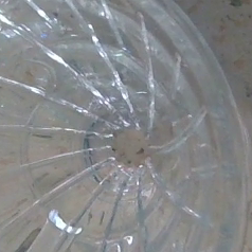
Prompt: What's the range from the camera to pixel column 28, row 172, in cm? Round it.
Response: 19 cm.

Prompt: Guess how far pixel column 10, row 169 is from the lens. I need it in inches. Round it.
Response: Depth: 7 in.

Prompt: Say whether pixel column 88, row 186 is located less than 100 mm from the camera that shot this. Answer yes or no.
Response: no

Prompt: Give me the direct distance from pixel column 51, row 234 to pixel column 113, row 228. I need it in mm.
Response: Estimated: 30 mm.

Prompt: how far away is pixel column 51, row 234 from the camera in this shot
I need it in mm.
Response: Maybe 183 mm.

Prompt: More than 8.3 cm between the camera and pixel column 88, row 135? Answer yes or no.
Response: yes

